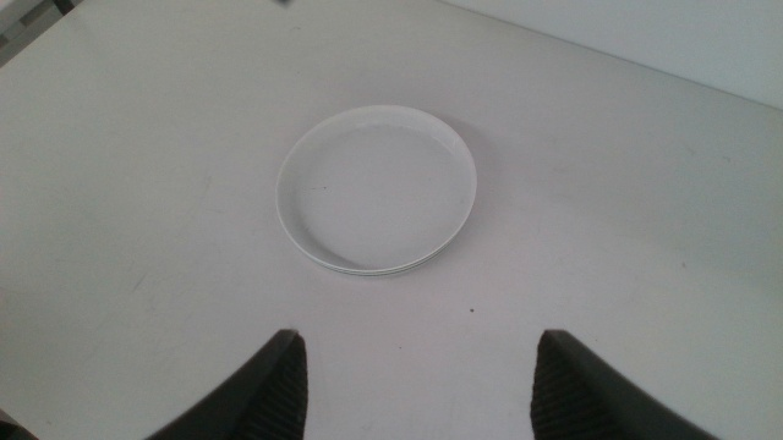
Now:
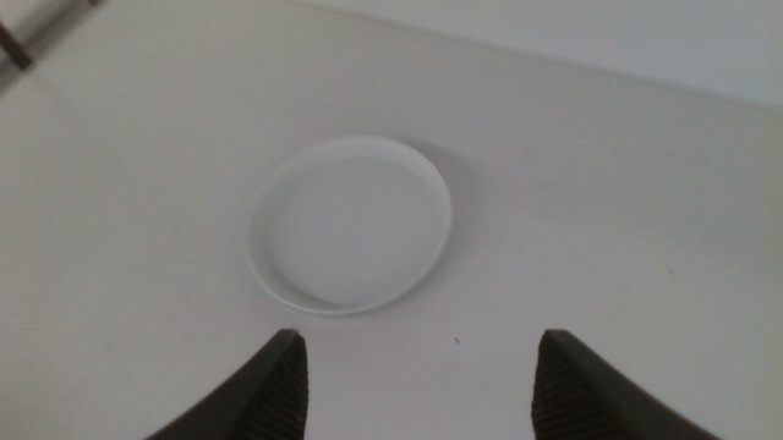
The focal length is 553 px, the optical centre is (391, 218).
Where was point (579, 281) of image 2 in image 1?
[594, 264]
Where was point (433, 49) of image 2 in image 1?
[470, 30]
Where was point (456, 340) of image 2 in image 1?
[472, 308]
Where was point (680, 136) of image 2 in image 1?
[704, 136]
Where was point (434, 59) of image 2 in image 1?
[471, 40]
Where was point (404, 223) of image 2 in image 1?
[429, 193]
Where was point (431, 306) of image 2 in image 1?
[449, 274]
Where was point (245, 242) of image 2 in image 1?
[274, 197]
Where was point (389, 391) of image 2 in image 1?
[403, 350]
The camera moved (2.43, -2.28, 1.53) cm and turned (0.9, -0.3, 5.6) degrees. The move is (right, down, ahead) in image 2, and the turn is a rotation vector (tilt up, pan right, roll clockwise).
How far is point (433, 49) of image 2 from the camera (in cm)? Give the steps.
Same point in image 1: (470, 30)
Lens distortion: small
With the camera's turn undone = (470, 30) rotated by (-0.9, 0.3, -5.6) degrees = (454, 33)
Disparity in x = 454 - 433 = 21 px
Pixels from centre = 454 - 391 = 63 px
Depth = (focal length * move right - pixels from centre * move ahead) / disparity = (553 * 2.43 - 63 * 1.53) / 21 = (1343.79 - 96.39) / 21 = 1247.4 / 21 = 59.4 cm
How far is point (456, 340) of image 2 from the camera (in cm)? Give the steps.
Same point in image 1: (472, 308)
Lens distortion: small
With the camera's turn undone = (472, 308) rotated by (-0.9, 0.3, -5.6) degrees = (484, 308)
Disparity in y = 308 - 340 = -32 px
Pixels from centre = 308 - 218 = 90 px
Depth = (focal length * move down - pixels from centre * move ahead) / disparity = (553 * (-2.28) - 90 * 1.53) / (-32) = (-1260.84 - 137.7) / (-32) = -1398.54 / (-32) = 43.7 cm
